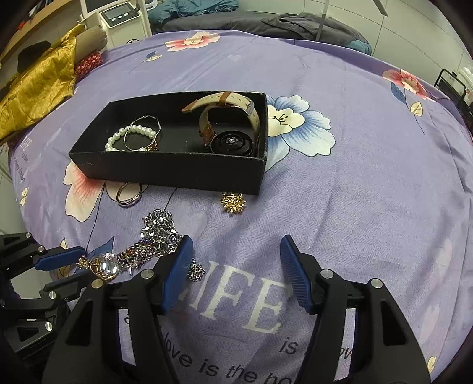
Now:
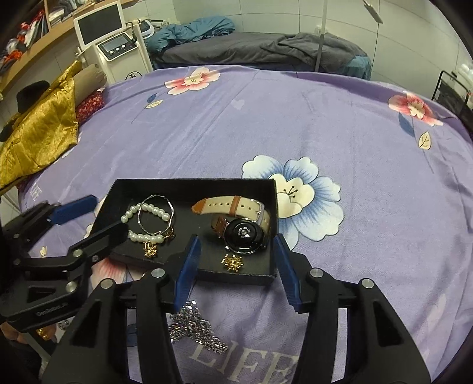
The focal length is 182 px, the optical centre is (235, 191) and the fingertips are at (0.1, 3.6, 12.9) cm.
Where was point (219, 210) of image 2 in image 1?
[209, 101]
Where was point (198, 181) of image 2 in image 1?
[189, 95]
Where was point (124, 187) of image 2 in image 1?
[114, 109]
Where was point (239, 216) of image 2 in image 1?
[227, 104]
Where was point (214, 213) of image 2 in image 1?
[204, 107]
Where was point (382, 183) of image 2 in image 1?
[373, 126]
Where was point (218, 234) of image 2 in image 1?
[204, 142]
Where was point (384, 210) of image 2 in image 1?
[376, 145]
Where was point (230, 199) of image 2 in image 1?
[220, 93]
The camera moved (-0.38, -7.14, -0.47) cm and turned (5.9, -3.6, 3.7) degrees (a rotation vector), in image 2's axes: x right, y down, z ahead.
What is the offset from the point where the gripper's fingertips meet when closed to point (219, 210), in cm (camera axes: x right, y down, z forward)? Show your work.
Match in image 1: (209, 101)
Lens distortion: too large to triangulate
Estimated depth ≈ 14.4 cm
Right of the camera = (x - centre x) * depth / focal length = (219 - 235) * 14.4 / 182 = -1.3 cm
Down from the camera = (y - centre y) * depth / focal length = (210 - 191) * 14.4 / 182 = 1.5 cm
Offset = (right, down, depth) - fingertips = (-1.3, 1.5, 14.4) - (0.1, 3.6, 12.9) = (-1.4, -2.1, 1.5) cm
If I closed now, would that point be between the fingertips? no
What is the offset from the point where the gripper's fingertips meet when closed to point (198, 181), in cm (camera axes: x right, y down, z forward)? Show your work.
Match in image 1: (189, 95)
Lens distortion: too large to triangulate
Estimated depth ≈ 18.5 cm
Right of the camera = (x - centre x) * depth / focal length = (198 - 235) * 18.5 / 182 = -3.8 cm
Down from the camera = (y - centre y) * depth / focal length = (181 - 191) * 18.5 / 182 = -1.0 cm
Offset = (right, down, depth) - fingertips = (-3.8, -1.0, 18.5) - (0.1, 3.6, 12.9) = (-3.9, -4.6, 5.6) cm
If I closed now, would that point be between the fingertips? no
